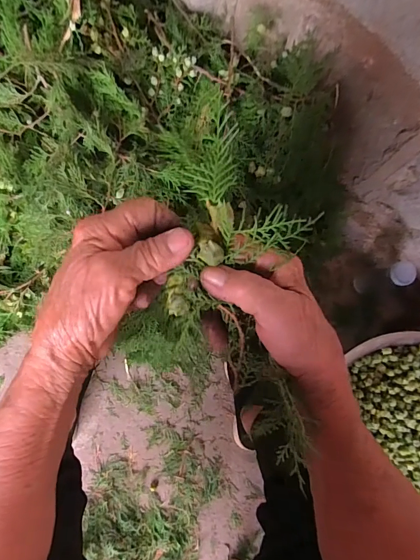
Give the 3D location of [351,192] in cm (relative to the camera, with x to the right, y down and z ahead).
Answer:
(29.0, -17.0, 79.4)

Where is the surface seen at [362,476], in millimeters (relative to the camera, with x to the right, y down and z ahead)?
(102, 135, 229)

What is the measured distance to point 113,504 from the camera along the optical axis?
24.38 inches

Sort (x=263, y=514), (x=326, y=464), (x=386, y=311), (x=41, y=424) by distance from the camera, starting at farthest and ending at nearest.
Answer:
(x=386, y=311) → (x=263, y=514) → (x=326, y=464) → (x=41, y=424)

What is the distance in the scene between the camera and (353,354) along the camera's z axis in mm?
667

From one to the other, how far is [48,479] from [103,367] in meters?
0.483

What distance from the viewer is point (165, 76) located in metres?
0.682

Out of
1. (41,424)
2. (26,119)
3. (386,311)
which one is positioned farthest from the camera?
(386,311)

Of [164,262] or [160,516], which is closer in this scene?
[164,262]

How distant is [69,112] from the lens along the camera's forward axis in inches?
22.84

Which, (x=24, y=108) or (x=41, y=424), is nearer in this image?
(x=41, y=424)

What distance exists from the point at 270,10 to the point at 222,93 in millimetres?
150

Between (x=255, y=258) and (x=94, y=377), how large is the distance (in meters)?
0.554

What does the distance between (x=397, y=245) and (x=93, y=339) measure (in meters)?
0.756

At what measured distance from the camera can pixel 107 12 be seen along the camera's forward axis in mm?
650

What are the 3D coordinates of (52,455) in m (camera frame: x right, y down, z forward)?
(-0.106, 0.118, 0.210)

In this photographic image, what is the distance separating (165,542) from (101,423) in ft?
0.884

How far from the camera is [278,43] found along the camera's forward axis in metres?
0.679

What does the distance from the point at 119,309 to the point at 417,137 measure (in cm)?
63.4

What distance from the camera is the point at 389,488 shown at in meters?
0.230

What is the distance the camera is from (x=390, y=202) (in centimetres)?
77.5

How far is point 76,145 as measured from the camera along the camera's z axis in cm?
59.1
